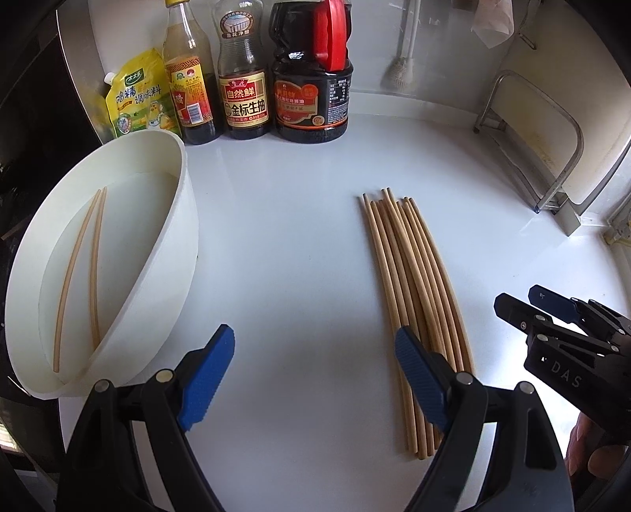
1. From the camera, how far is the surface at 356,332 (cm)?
17.7cm
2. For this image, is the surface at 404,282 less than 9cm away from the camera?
No
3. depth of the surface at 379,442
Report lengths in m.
0.135m
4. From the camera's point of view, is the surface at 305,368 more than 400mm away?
No
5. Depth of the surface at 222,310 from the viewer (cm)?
18.2cm
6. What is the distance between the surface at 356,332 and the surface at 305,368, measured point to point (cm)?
4.7cm
